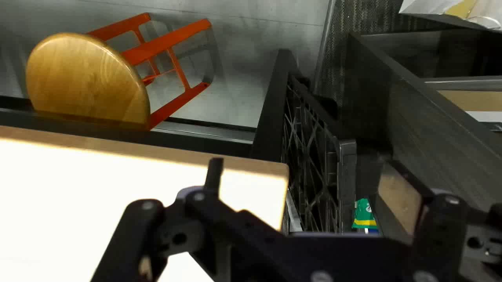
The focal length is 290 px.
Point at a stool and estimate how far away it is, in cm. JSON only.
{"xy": [86, 85], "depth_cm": 73.3}
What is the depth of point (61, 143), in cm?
43.5
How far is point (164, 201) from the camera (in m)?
0.428
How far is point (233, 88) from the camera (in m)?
1.389
